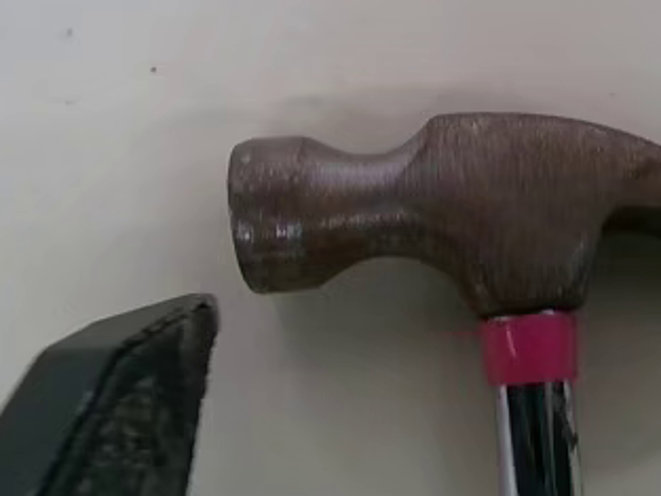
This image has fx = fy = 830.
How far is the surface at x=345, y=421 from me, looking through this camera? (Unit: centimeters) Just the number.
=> 11.1
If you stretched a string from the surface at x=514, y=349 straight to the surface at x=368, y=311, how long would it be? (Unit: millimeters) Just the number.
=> 23
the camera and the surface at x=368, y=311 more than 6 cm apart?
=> yes
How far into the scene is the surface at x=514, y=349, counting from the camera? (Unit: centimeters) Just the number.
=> 9.8
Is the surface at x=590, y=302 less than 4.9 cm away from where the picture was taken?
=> no
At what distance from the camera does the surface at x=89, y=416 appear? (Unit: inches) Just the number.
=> 2.8
